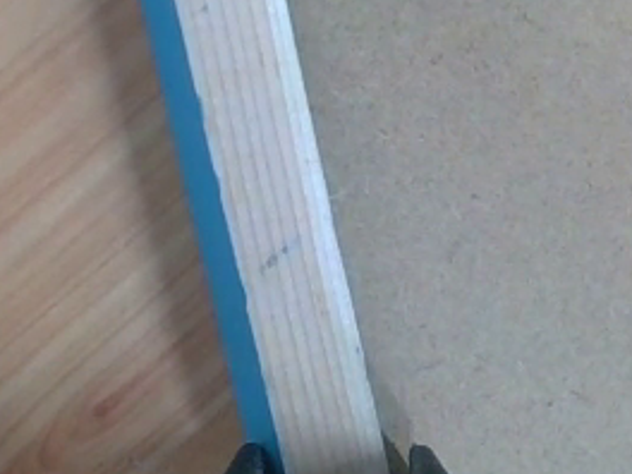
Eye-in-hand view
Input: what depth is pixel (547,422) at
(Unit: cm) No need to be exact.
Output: Its depth is about 16cm.
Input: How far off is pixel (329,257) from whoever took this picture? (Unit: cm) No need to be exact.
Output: 14cm or so.
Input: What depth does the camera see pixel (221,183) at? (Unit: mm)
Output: Looks like 137mm.
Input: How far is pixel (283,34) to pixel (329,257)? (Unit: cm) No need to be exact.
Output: Roughly 3cm in a straight line.
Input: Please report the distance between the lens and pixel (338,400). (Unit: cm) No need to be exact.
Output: 14cm from the camera.
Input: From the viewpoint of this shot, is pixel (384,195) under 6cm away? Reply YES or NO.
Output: NO
